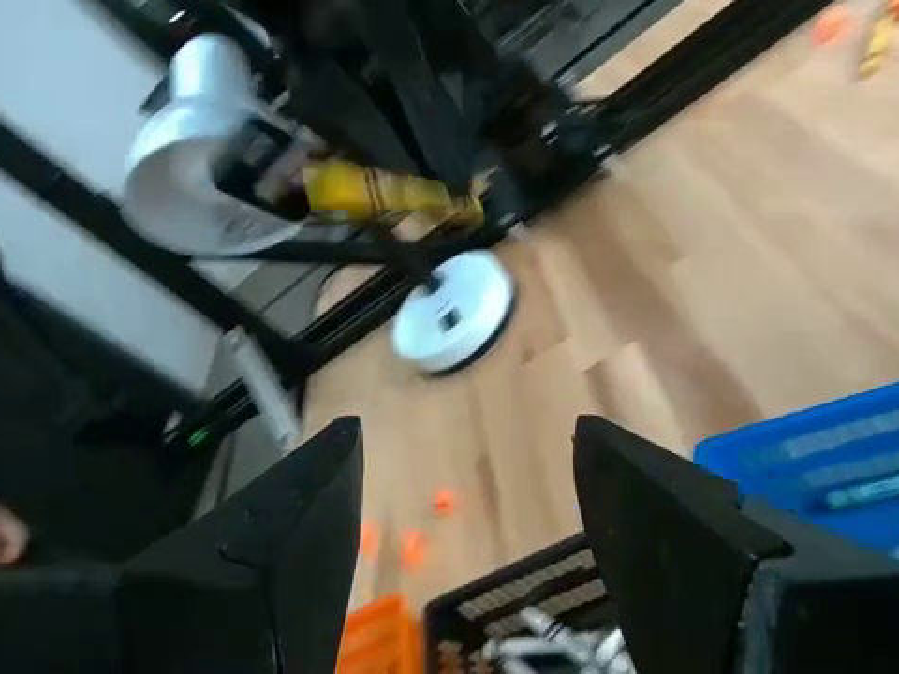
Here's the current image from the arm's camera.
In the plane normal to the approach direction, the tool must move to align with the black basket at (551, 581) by 5.9 centimeters right and 18.1 centimeters down.
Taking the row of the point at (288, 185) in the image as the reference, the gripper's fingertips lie below it.
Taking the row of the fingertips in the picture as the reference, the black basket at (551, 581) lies below it.
